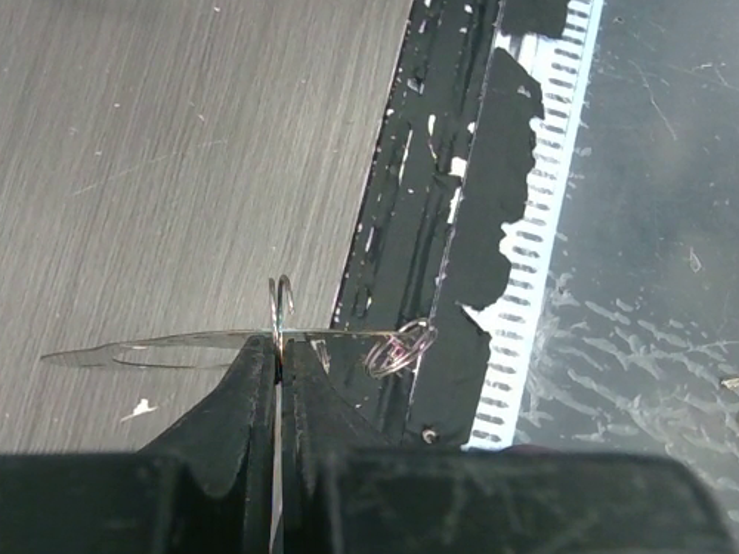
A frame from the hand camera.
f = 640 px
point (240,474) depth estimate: 7 centimetres
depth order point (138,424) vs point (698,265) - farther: point (698,265)
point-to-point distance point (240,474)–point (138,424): 34 centimetres
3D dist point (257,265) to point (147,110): 13 centimetres
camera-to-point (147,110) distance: 40 centimetres
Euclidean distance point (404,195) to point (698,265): 20 centimetres
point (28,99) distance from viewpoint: 39 centimetres
